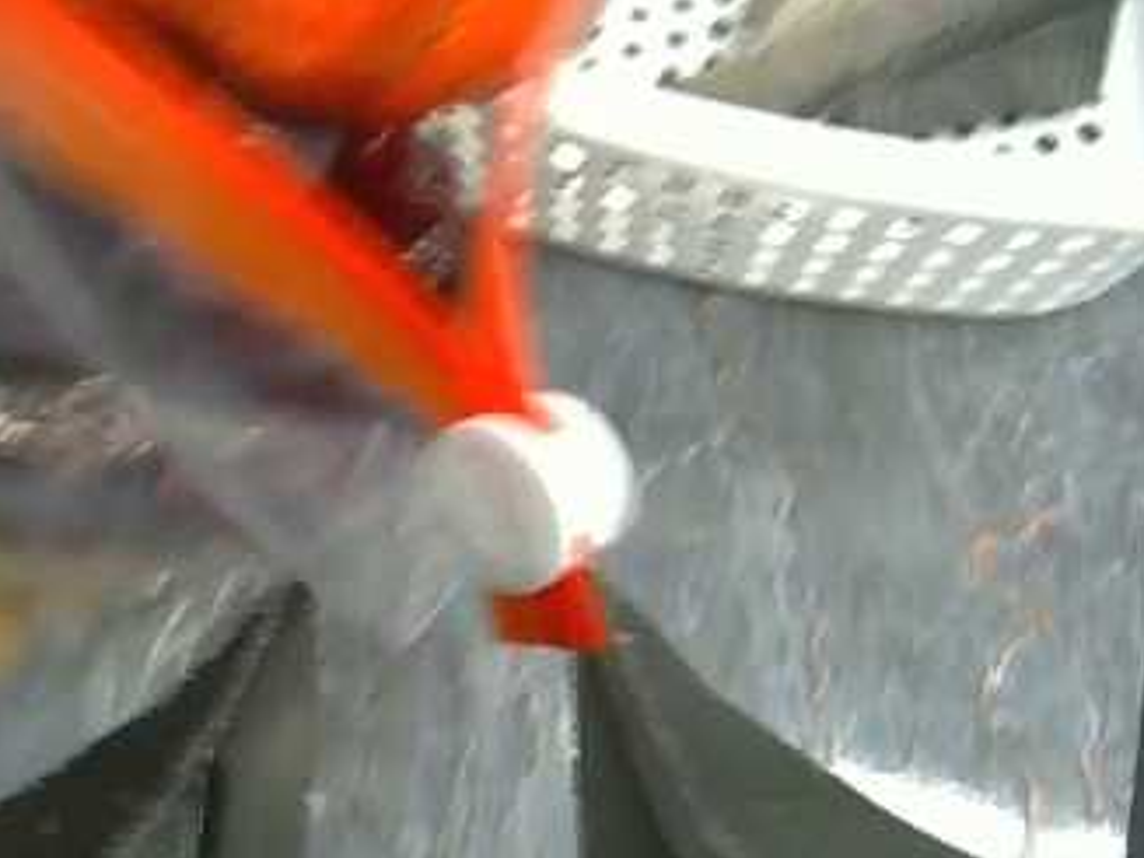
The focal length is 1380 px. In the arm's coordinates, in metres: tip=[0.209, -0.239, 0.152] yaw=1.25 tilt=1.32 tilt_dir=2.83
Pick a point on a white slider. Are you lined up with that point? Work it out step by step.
White slider: at (516, 499)
Where the gripper would land if lowered straight down: (443, 618)
Gap right in the image ≈ 0.007 m
Gap up in the image ≈ -0.002 m
Image right, in the arm's axes = (cos(yaw), sin(yaw)) = (cos(1.25), sin(1.25)) = (0.315, 0.949)
Image up, in the arm's axes = (-sin(yaw), cos(yaw)) = (-0.949, 0.315)
Move = gap right × image right + gap up × image up = 0.007 × (0.315, 0.949) + (-0.002) × (-0.949, 0.315) = (0.004, 0.006) m
New position = tip + move = (0.209, -0.239) + (0.004, 0.006) = (0.213, -0.233) m
Distance to move = √(0.004² + 0.006²) = 0.007 m
Lined up (within 0.02 m)? 0.007 < 0.02, so yes
